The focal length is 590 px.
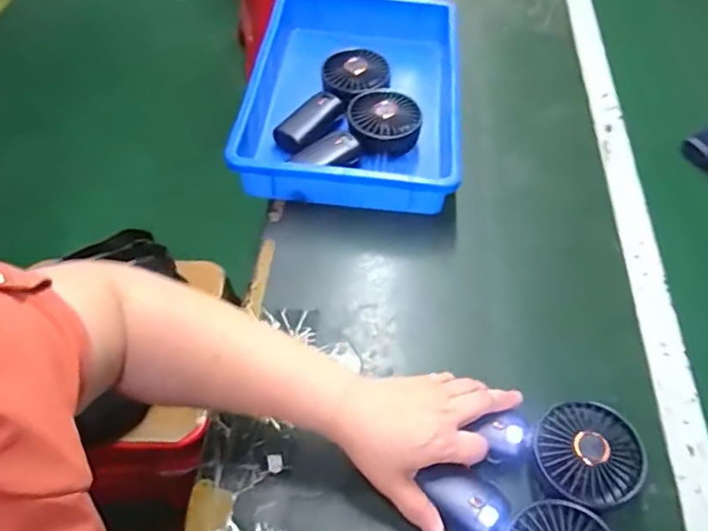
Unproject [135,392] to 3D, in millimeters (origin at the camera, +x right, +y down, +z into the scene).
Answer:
(-152, 89, 420)

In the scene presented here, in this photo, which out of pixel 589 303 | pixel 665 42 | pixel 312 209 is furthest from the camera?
pixel 665 42

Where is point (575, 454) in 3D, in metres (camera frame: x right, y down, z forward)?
(0.178, 0.151, 0.458)

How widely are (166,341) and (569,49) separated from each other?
28.82 inches

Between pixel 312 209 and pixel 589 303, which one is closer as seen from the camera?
pixel 589 303

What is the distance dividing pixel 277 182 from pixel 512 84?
42.6 cm

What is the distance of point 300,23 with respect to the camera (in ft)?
2.91

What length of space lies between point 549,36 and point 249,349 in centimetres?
72.9

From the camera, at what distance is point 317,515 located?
46.5 cm

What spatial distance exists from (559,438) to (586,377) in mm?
123

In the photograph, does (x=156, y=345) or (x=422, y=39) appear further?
(x=422, y=39)

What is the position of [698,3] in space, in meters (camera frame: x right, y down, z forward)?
(0.805, -0.612, 1.331)

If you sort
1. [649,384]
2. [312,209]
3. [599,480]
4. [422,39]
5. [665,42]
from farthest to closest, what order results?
[665,42] → [422,39] → [312,209] → [649,384] → [599,480]

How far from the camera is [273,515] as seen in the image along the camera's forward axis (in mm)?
462

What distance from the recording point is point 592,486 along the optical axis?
448 millimetres

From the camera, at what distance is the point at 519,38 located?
90.4 centimetres

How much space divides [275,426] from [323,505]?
0.08 metres

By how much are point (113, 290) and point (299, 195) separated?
0.29 m

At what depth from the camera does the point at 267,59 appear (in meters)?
0.76

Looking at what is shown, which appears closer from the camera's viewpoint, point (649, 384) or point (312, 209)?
point (649, 384)

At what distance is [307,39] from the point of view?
2.878ft

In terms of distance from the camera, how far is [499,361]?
0.62 metres

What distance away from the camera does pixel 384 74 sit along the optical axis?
2.475 feet
